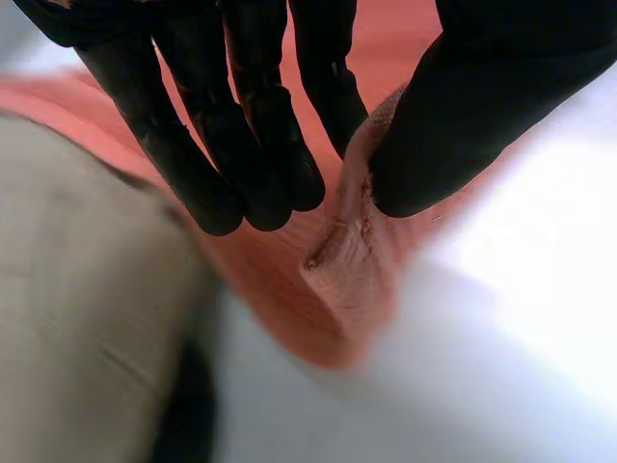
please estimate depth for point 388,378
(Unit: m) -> around 0.193 m
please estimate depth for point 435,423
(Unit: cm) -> around 18.1 cm
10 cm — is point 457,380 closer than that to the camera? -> no
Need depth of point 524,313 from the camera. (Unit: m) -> around 0.191 m
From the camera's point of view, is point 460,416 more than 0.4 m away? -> no
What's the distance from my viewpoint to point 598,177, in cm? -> around 21.0 cm
